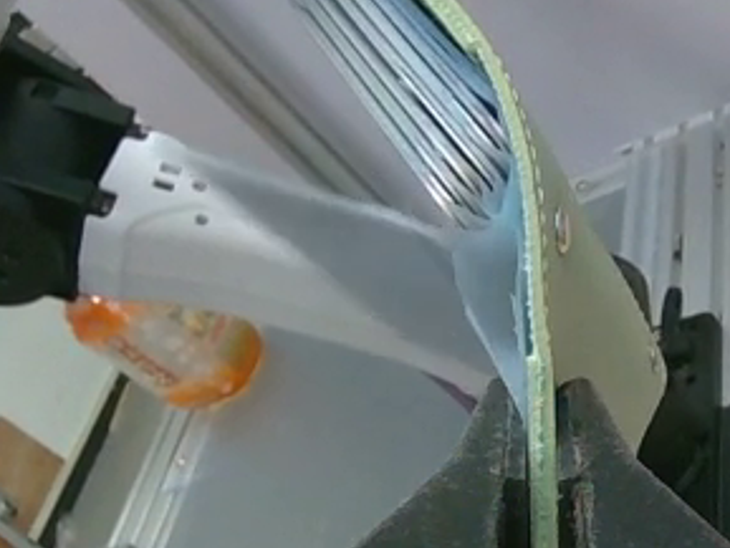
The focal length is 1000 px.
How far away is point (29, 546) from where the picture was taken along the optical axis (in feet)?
9.22

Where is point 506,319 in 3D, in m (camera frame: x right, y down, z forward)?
(0.019, 0.006, 0.129)

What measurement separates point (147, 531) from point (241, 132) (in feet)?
1.14

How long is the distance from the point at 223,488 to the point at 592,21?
475mm

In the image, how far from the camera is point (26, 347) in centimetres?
298.1

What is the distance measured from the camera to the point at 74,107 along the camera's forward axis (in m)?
0.44

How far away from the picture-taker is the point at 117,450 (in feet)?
9.80

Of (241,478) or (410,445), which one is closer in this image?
(410,445)

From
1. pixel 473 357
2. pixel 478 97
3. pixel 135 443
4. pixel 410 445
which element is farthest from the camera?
pixel 135 443

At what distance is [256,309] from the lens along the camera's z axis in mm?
446

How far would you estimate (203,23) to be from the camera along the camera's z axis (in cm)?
74.0

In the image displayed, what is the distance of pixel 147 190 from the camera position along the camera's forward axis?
1.414 feet

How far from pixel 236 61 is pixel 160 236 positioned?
0.35m

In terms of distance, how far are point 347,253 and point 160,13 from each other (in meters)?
0.36

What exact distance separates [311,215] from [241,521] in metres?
0.42

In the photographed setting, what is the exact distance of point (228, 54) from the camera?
75.0 centimetres

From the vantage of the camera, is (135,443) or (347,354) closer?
(347,354)

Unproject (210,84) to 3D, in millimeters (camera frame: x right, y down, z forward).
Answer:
(-110, -138, 761)

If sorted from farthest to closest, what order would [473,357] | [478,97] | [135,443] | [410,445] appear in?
1. [135,443]
2. [410,445]
3. [473,357]
4. [478,97]

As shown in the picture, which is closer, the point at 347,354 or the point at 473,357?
the point at 473,357

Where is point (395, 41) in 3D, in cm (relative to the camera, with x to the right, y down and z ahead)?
(0.5, -3.5, 15.3)

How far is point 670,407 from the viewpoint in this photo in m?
0.53

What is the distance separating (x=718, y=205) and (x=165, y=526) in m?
0.52
